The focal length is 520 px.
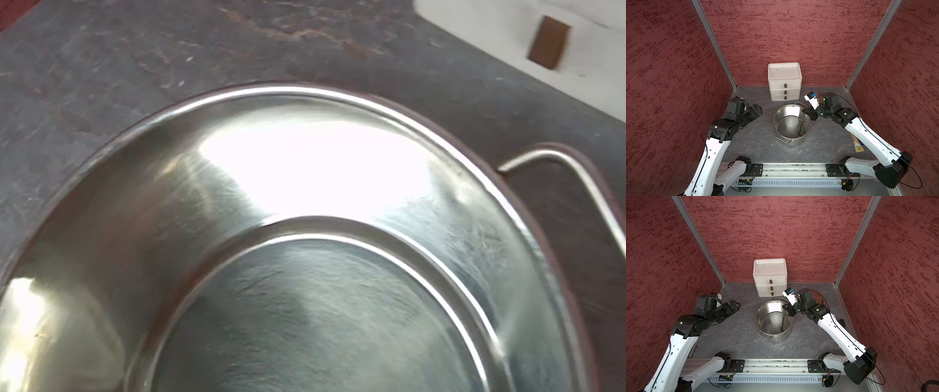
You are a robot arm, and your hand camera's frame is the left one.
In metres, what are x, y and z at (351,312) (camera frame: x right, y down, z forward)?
(0.025, 0.077, 0.382)

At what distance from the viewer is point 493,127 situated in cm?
42.8

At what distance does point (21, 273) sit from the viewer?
0.832 ft

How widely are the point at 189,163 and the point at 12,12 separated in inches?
20.02

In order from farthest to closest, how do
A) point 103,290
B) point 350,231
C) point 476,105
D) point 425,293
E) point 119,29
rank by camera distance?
point 119,29 > point 476,105 > point 350,231 > point 425,293 > point 103,290

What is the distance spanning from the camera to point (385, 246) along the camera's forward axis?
0.396 metres

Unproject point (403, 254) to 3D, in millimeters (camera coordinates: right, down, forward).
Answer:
(62, 39, 392)

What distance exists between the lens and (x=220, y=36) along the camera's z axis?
52.2 centimetres

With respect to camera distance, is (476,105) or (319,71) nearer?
(476,105)

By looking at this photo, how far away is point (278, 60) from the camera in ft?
1.623

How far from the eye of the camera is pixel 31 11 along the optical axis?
59.4 centimetres

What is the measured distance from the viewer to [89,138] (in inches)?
19.43

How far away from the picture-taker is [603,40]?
36.9 cm

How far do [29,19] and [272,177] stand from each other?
0.442 metres

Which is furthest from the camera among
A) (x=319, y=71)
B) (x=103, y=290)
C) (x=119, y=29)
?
(x=119, y=29)

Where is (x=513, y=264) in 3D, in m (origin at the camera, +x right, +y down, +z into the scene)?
(0.084, 0.027, 0.239)

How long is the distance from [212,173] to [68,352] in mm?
133

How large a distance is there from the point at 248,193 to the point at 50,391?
16.7cm

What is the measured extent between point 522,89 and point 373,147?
20.8cm

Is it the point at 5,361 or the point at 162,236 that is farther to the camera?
the point at 162,236

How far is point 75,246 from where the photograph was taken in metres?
0.283

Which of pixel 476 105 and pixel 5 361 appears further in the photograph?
pixel 476 105

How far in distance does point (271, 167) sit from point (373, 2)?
243 mm
